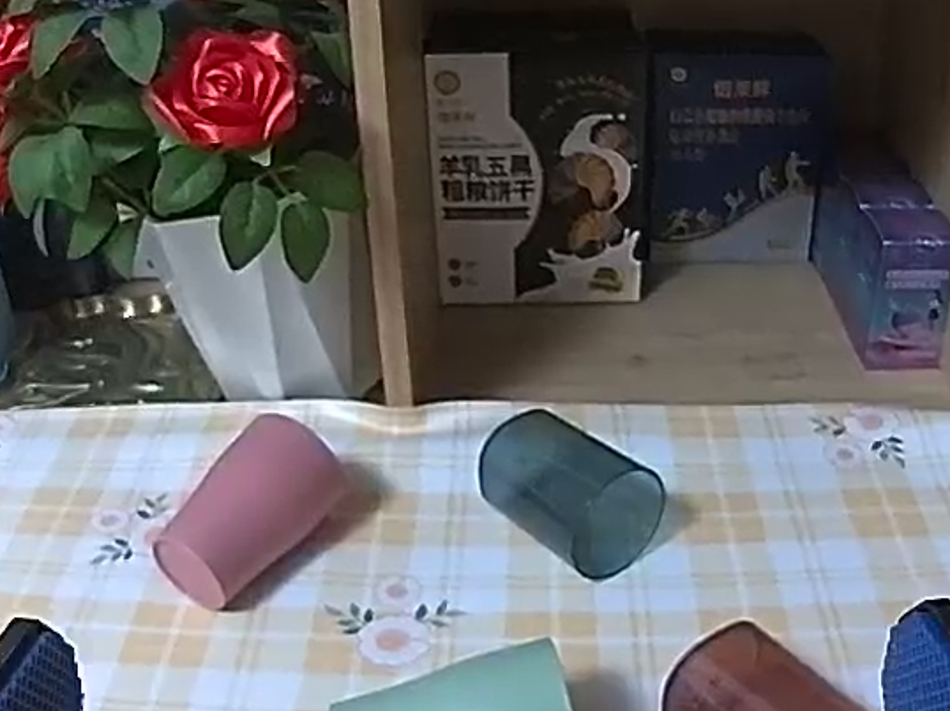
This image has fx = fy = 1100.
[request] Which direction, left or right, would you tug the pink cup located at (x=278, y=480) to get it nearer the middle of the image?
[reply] right
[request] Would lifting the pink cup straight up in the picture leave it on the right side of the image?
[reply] no
